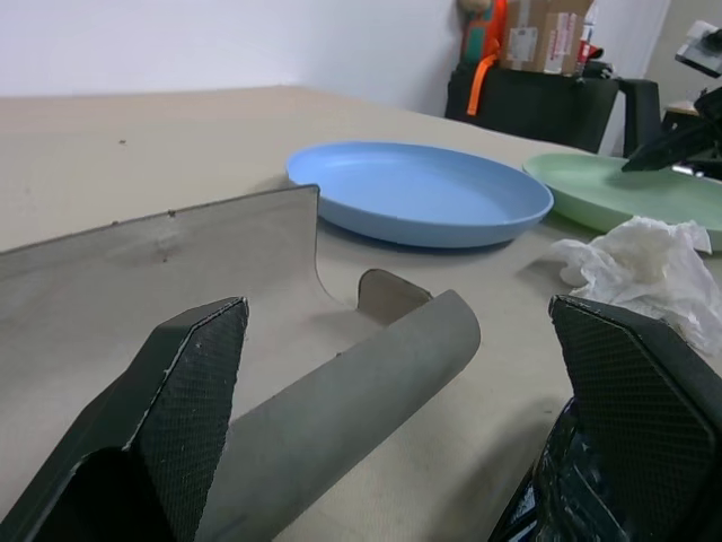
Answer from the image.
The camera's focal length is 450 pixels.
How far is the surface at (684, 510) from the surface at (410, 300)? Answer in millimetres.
127 mm

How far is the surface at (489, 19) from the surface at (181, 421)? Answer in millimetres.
1365 mm

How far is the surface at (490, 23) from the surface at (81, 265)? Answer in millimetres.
1312 mm

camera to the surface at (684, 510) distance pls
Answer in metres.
0.061 m

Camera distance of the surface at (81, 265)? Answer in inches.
5.5 in

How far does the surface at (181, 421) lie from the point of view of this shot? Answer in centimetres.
6.8 cm

